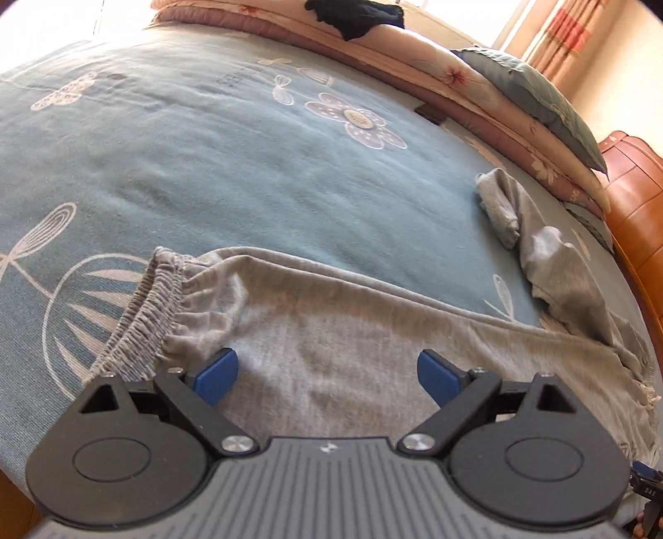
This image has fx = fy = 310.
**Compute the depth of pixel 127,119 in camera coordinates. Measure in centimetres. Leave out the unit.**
25.0

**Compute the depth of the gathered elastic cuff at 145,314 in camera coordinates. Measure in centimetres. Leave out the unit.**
12.4

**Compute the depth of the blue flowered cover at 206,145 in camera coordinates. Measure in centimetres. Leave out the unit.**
26.7

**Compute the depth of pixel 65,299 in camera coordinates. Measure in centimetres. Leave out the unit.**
13.8

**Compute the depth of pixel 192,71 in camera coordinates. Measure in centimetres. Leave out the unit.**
37.1

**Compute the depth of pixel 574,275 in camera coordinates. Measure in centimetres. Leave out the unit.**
31.8

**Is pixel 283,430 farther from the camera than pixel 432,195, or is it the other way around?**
pixel 432,195

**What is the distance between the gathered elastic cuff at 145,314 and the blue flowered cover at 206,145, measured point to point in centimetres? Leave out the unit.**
20.9

